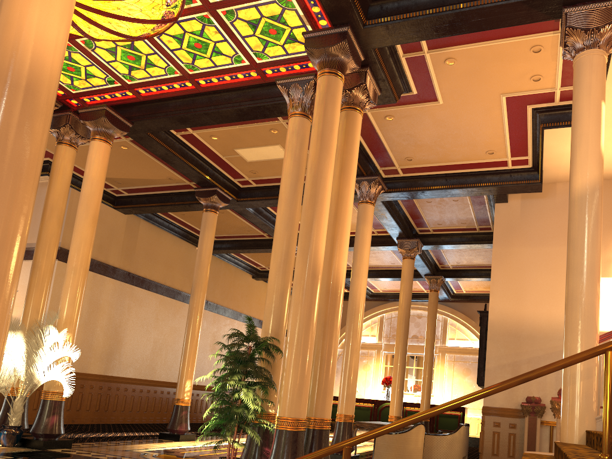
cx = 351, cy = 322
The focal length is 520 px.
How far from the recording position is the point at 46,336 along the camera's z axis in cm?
826

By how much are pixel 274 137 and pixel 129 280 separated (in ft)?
23.7

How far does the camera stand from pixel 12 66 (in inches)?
107

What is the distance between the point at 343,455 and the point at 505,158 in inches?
326

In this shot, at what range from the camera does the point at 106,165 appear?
9297mm

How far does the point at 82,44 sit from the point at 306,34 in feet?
12.2

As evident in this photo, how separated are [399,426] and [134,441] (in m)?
8.43

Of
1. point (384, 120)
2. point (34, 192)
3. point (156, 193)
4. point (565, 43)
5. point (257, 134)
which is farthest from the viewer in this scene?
point (156, 193)

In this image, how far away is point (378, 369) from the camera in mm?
23500

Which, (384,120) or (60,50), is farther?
(384,120)

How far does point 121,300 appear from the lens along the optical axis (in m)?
14.9

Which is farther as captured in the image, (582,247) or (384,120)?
(384,120)

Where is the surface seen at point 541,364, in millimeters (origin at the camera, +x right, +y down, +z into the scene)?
(4084, 881, 10857)

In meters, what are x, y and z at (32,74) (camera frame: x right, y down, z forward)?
(-1.69, -1.32, 2.76)

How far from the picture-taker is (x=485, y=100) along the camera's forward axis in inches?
334

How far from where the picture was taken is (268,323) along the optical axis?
7.35 meters

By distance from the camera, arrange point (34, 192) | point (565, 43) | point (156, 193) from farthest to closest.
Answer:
point (156, 193) > point (565, 43) > point (34, 192)

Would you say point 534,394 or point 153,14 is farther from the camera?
point 534,394

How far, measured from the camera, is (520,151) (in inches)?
394

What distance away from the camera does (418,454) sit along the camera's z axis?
9382 mm

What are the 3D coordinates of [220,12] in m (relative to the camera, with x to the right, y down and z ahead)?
(-1.76, -4.18, 7.01)

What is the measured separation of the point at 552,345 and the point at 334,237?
5.99 metres

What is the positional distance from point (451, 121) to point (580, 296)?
16.2 feet
